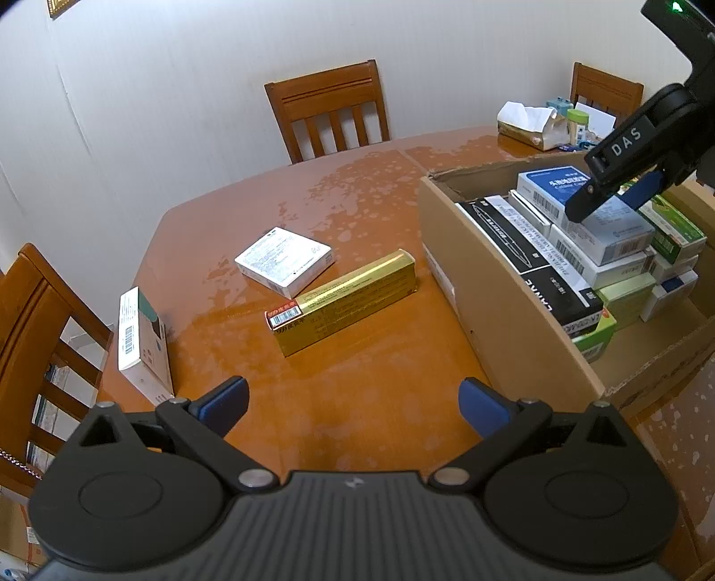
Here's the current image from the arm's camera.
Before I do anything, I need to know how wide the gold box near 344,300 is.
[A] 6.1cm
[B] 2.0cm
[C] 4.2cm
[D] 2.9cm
[C] 4.2cm
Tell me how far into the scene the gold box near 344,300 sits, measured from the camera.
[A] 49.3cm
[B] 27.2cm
[B] 27.2cm
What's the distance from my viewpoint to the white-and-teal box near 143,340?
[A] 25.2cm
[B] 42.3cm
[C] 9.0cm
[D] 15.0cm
[A] 25.2cm
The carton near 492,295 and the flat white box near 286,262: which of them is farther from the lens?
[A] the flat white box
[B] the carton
[A] the flat white box
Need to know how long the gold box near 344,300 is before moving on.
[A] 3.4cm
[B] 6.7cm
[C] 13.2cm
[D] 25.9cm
[C] 13.2cm
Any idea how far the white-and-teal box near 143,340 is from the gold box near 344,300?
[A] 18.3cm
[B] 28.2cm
[A] 18.3cm
